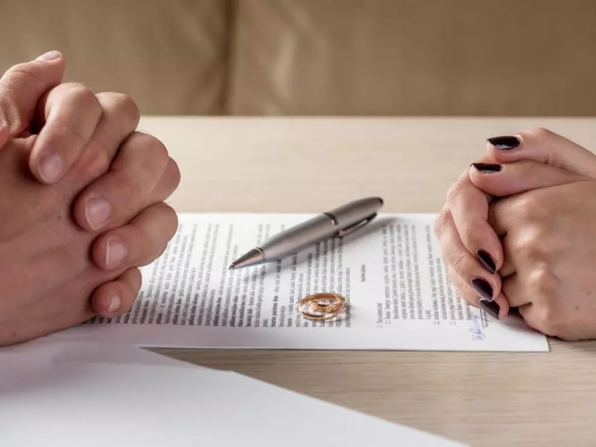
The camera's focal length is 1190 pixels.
Say the depth of the gold wedding ring @ [322, 306]. (Unit: cm)
Answer: 66.8 cm
What would the white document @ [275, 292] measure tip to tip? (Unit: cm)
Answer: 28.4 cm
Distance of the white document @ [275, 292] relative to the gold wedding ring @ [322, 306]? (Unit: cm)
Answer: 3.6 cm
